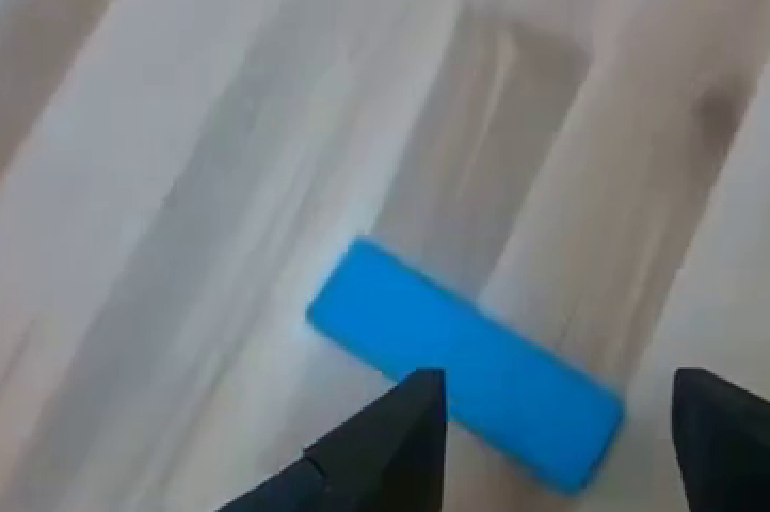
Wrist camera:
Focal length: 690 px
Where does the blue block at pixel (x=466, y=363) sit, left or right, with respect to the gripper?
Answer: left
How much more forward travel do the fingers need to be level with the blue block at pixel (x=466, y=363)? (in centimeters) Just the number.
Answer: 4.5
